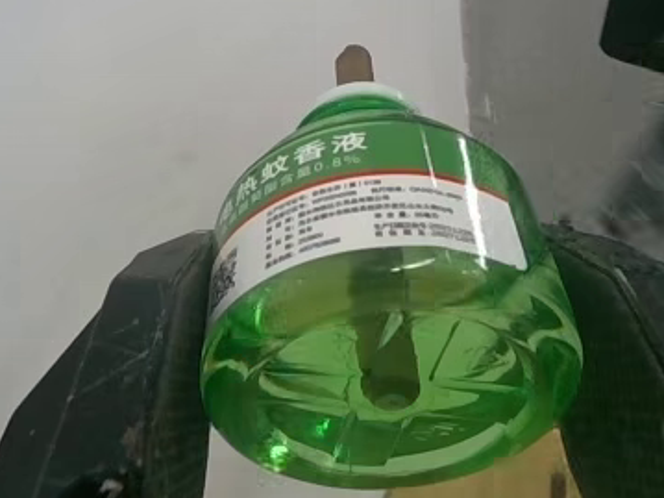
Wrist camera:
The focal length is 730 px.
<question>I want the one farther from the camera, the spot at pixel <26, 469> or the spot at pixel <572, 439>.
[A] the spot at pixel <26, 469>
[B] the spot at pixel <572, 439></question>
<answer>[B]</answer>
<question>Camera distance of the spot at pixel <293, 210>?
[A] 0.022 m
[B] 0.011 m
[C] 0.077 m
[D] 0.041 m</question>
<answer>[C]</answer>
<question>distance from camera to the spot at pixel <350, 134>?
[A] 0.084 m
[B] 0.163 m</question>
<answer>[A]</answer>
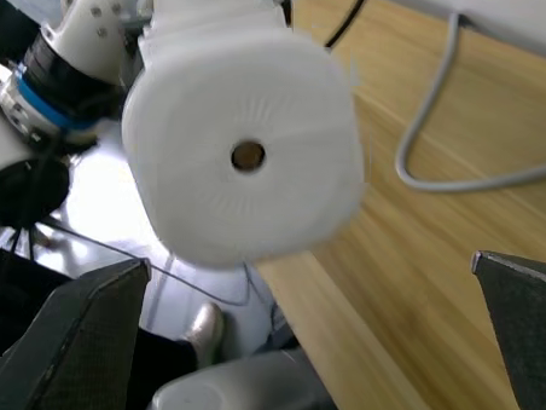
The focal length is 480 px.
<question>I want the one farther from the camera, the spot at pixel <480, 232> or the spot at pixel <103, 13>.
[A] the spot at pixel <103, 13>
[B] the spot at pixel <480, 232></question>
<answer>[B]</answer>
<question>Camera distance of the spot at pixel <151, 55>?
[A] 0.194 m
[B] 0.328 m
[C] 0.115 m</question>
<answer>[C]</answer>
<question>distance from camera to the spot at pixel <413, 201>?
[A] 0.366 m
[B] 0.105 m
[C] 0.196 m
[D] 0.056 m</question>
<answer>[A]</answer>
